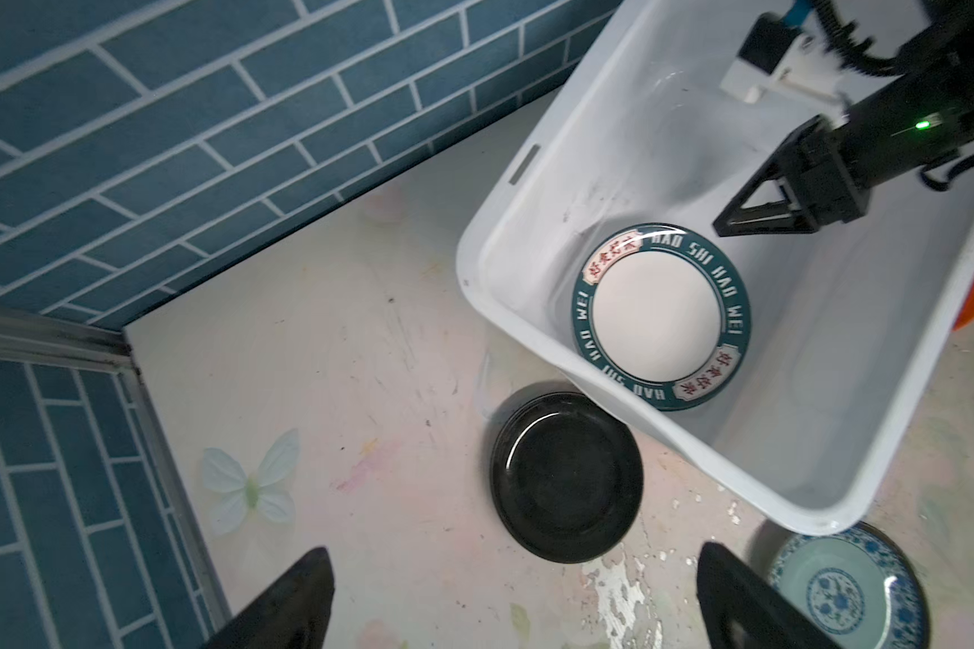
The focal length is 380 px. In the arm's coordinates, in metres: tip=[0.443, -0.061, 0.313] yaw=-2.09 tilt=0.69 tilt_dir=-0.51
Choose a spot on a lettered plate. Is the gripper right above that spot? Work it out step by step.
Lettered plate: at (659, 299)
Going straight down, the gripper lands at: (512, 466)
Offset right in the picture ≈ 0.160 m
Offset up in the picture ≈ 0.159 m
Picture right, in the arm's axes = (cos(yaw), sin(yaw)) = (cos(-2.09), sin(-2.09)) = (-0.496, -0.868)
Picture up, in the arm's axes = (-sin(yaw), cos(yaw)) = (0.868, -0.496)
Move = offset right × picture right + offset up × picture up = 0.160 × (-0.496, -0.868) + 0.159 × (0.868, -0.496) = (0.059, -0.218) m
Target = tip + move = (0.443, -0.061) + (0.059, -0.218) = (0.502, -0.279) m
Distance to move = √(0.059² + (-0.218)²) = 0.226 m
Lined up (within 0.02 m)? 0.226 ≥ 0.02, so no
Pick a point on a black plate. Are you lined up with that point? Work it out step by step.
Black plate: at (566, 472)
Going straight down, the gripper lands at: (512, 466)
Offset right in the picture ≈ 0.055 m
Offset up in the picture ≈ -0.005 m
Picture right, in the arm's axes = (cos(yaw), sin(yaw)) = (cos(-2.09), sin(-2.09)) = (-0.496, -0.868)
Picture up, in the arm's axes = (-sin(yaw), cos(yaw)) = (0.868, -0.496)
Move = offset right × picture right + offset up × picture up = 0.055 × (-0.496, -0.868) + (-0.005) × (0.868, -0.496) = (-0.032, -0.045) m
Target = tip + move = (0.443, -0.061) + (-0.032, -0.045) = (0.411, -0.106) m
Distance to move = √((-0.032)² + (-0.045)²) = 0.055 m
Lined up (within 0.02 m)? 0.055 ≥ 0.02, so no
